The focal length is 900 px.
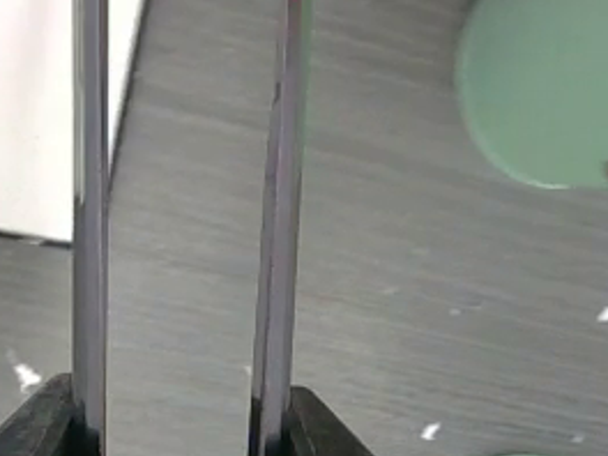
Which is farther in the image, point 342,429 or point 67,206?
point 67,206

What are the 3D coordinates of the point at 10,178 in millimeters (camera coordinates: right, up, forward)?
(-114, 19, 343)

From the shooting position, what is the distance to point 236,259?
395mm

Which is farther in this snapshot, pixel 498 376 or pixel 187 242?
pixel 498 376

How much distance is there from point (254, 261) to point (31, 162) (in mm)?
107

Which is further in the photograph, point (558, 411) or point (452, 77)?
point (558, 411)

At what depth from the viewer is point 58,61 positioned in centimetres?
35.0

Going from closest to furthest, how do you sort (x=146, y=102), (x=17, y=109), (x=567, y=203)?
1. (x=17, y=109)
2. (x=146, y=102)
3. (x=567, y=203)

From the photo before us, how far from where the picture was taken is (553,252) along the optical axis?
0.447 m

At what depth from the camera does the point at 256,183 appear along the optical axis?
39.7 centimetres

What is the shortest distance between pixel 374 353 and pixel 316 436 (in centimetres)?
30.9

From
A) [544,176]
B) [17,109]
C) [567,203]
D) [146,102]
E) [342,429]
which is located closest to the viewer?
[342,429]

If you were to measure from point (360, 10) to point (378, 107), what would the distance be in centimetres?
4.2

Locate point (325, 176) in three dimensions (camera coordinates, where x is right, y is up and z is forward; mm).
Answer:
(9, 22, 407)

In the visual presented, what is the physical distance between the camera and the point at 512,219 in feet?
1.438

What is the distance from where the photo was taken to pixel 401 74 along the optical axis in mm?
416

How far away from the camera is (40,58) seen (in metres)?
0.348

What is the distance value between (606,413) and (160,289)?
23.4 cm

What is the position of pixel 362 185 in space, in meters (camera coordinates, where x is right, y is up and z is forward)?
(0.025, 0.018, 0.413)

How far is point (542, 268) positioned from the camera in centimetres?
44.5

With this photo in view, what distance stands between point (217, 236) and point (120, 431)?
0.312 ft

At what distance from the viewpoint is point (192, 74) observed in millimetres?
384

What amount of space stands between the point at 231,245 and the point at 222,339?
0.137 feet
